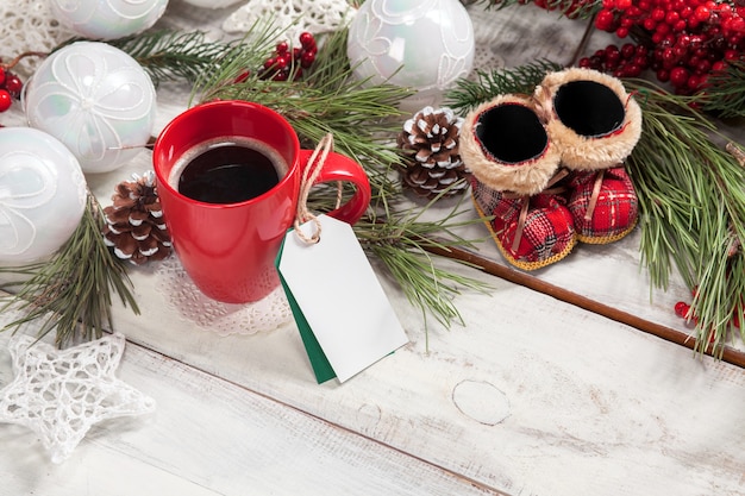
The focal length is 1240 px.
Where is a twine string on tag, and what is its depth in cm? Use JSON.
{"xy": [308, 184], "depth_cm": 67.8}
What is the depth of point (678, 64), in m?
0.829
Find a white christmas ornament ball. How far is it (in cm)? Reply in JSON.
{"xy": [93, 104], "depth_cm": 73.9}
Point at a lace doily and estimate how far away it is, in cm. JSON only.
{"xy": [218, 309], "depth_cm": 74.0}
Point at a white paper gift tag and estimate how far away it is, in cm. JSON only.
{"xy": [338, 300], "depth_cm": 70.6}
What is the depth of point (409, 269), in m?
0.750
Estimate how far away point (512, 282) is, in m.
0.768
